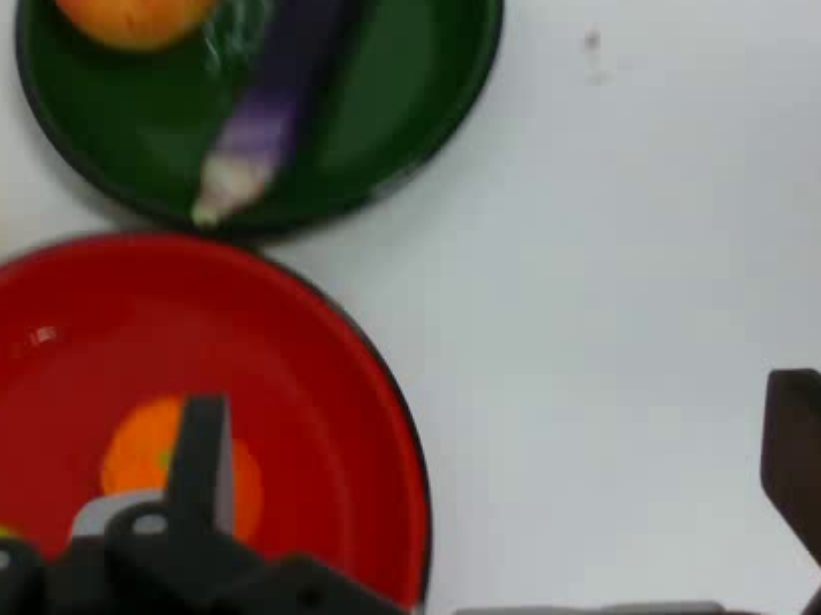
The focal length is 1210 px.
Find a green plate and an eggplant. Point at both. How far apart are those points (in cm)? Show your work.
Green plate: pixel (133, 119), depth ~ 54.5 cm
Eggplant: pixel (317, 9), depth ~ 51.3 cm
Difference across the image ~ 9.3 cm
Depth difference = 54.5 - 51.3 = 3.2 cm
Distance = sqrt(difference across the image**2 + depth difference**2) = sqrt(9.3**2 + 3.2**2) = 9.8 cm
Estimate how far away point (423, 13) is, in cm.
54.8
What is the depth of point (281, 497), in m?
0.475
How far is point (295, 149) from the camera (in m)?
0.505
